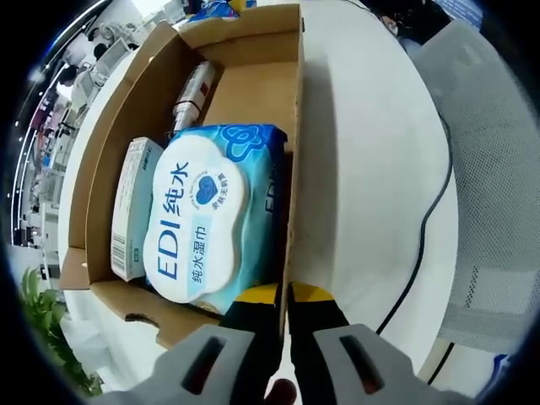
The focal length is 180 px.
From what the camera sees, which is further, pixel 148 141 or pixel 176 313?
pixel 148 141

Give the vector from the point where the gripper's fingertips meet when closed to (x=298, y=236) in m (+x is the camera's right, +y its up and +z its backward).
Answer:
(0.017, 0.026, -0.016)

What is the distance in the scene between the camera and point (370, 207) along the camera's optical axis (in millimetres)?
136

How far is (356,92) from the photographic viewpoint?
15.5 centimetres

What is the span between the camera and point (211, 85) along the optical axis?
0.584 feet

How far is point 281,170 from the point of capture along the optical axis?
12.1 cm

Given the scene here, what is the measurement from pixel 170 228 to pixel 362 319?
0.539ft

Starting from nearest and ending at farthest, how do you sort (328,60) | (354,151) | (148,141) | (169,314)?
(169,314) < (148,141) < (354,151) < (328,60)

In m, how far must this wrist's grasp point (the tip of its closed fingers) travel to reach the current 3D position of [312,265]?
0.03

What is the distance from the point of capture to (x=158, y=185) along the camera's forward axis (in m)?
0.10

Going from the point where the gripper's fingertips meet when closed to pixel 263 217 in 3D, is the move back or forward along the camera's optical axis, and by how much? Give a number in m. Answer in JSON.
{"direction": "back", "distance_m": 0.022}

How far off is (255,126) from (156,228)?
93mm

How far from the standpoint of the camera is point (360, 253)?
0.13m

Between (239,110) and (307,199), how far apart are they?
12.0 centimetres

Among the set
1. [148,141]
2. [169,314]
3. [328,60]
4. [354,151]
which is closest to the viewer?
[169,314]

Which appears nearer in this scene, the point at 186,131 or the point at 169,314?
the point at 169,314

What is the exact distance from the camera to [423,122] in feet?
0.46

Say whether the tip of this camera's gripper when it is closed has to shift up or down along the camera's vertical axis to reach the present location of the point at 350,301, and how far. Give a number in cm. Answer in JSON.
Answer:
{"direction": "down", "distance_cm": 3.0}

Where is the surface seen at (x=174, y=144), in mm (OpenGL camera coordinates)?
(-72, 41, -101)

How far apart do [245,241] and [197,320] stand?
6.0 cm

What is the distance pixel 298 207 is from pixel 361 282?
0.08 metres

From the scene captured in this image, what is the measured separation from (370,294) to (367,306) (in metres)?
0.01

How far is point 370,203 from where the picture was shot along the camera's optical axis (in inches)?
5.36

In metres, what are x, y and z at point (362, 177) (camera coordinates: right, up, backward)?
(0.070, 0.024, -0.140)

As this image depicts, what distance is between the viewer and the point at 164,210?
9.4 centimetres

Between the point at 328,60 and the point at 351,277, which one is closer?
the point at 351,277

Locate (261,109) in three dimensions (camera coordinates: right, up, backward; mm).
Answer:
(-20, 99, -164)
